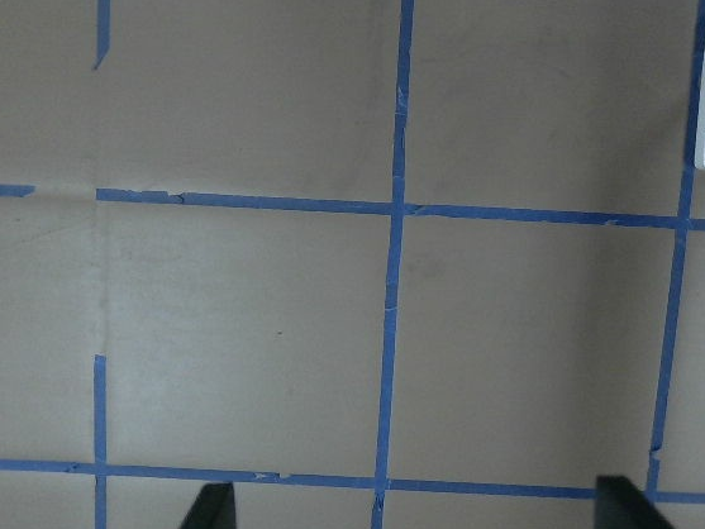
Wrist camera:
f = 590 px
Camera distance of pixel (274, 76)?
47.8 centimeters

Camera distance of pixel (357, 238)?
49.0 centimeters

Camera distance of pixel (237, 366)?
50.4 centimeters

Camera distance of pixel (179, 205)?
49.1 centimeters

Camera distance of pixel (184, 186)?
48.9 centimeters

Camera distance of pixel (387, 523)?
51.6 centimeters

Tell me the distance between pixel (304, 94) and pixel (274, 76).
2.8 centimeters

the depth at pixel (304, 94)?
47.9 centimeters

